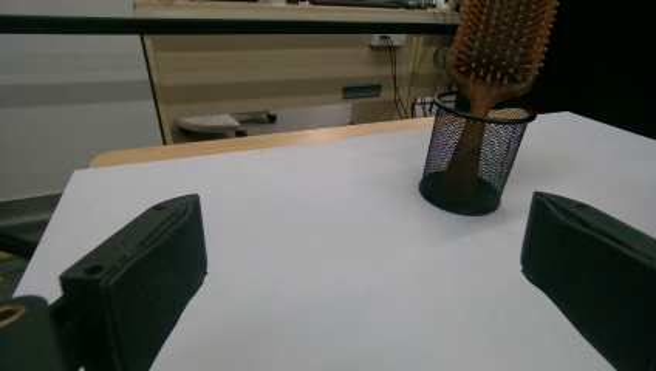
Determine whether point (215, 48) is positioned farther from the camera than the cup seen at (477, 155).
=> yep
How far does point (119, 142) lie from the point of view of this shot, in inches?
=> approx. 50.5 inches
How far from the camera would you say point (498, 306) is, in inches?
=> approx. 8.9 inches
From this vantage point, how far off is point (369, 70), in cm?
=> approx. 159.9 centimetres
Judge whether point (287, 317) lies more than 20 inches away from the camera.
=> nope
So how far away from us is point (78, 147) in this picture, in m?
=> approx. 1.230 metres
